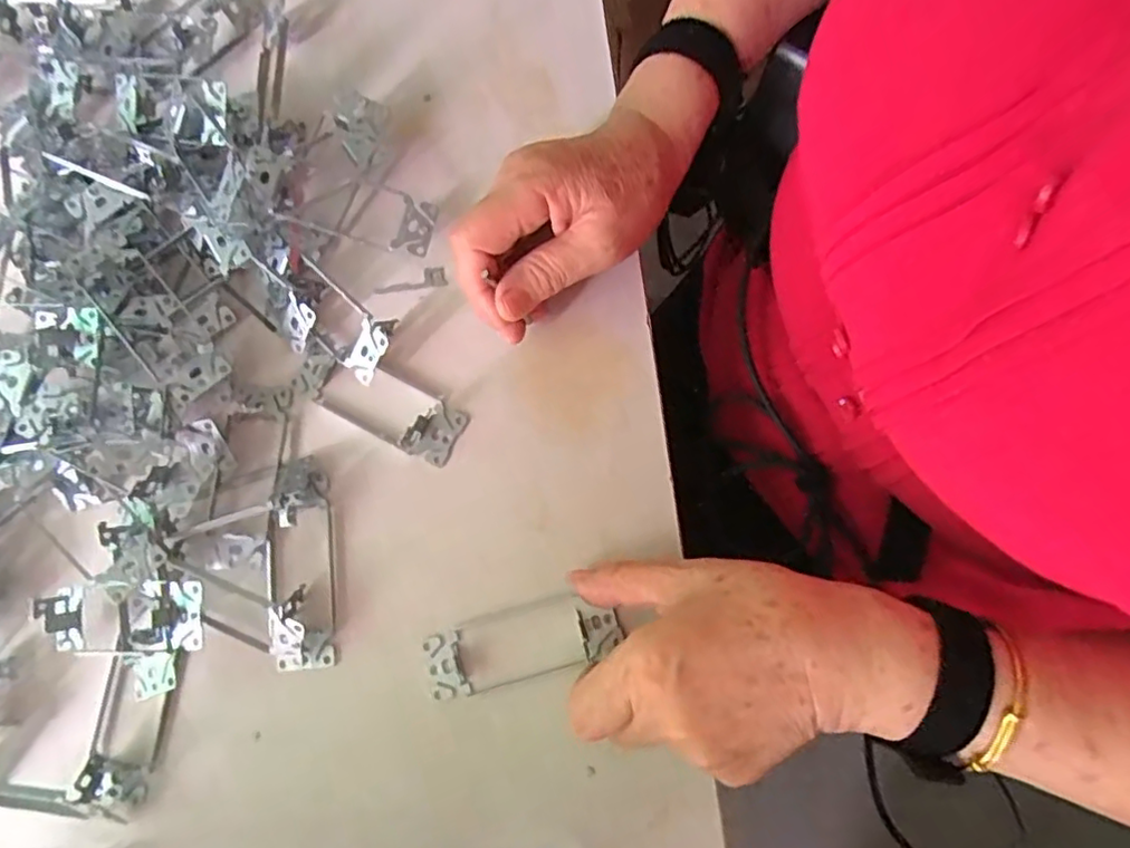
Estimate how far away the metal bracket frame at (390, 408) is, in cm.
37.7
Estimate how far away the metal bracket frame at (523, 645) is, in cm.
35.0
